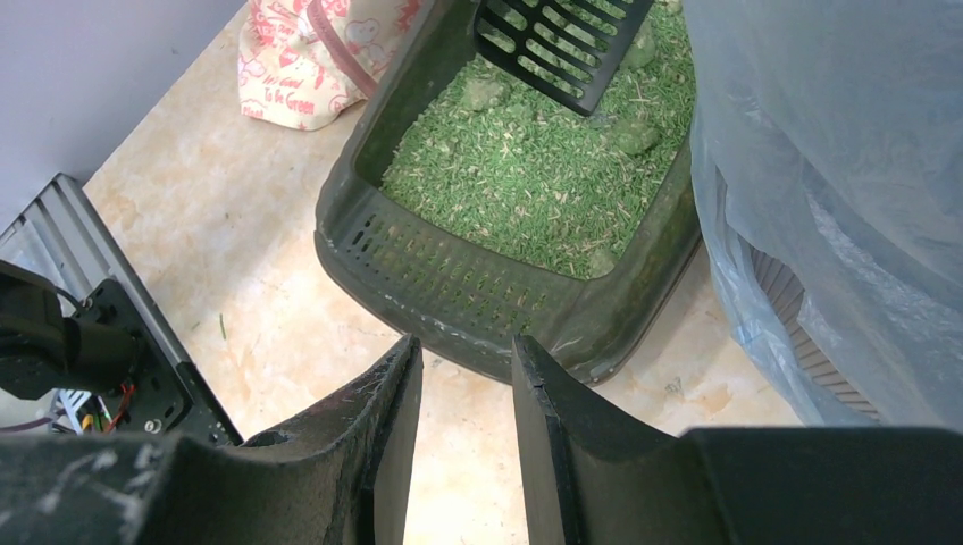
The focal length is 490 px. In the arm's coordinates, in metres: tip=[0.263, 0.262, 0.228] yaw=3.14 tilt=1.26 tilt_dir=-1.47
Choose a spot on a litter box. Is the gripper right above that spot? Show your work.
Litter box: pixel (446, 290)
Spot straight below the gripper: (567, 412)
Gap right in the picture ≈ -0.063 m
Gap up in the picture ≈ 0.072 m
Picture right, in the arm's axes = (cos(yaw), sin(yaw)) = (cos(3.14), sin(3.14)) = (-1.000, 0.002)
Picture up, in the arm's axes = (-sin(yaw), cos(yaw)) = (-0.002, -1.000)
Move = gap right · picture right + gap up · picture up = -0.063 · (-1.000, 0.002) + 0.072 · (-0.002, -1.000) = (0.063, -0.072) m
Target = tip + move = (0.263, 0.262) + (0.063, -0.072) = (0.326, 0.190) m
Distance to move = √(0.063² + (-0.072)²) = 0.096 m
Lined up (within 0.02 m)? 0.096 ≥ 0.02, so no
